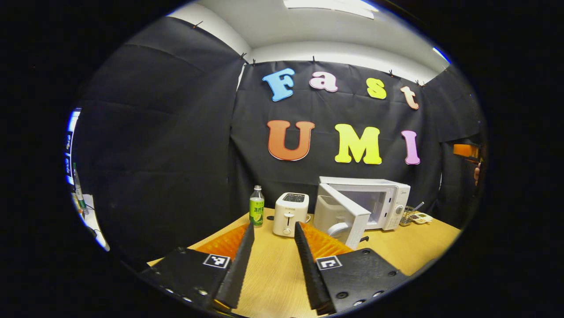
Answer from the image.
Between the surface at (312, 253) and the surface at (184, 77), the object deeper in the scene is the surface at (184, 77).
The distance between the lens and the surface at (395, 181) is 72.0 cm.
The z-distance from the camera to the surface at (398, 162) is 72.9 cm.
Behind the surface at (269, 257), at a greater camera distance, sits the surface at (334, 166), by 52.4 cm.
From the lens, the surface at (393, 187) is about 42.6 cm away.
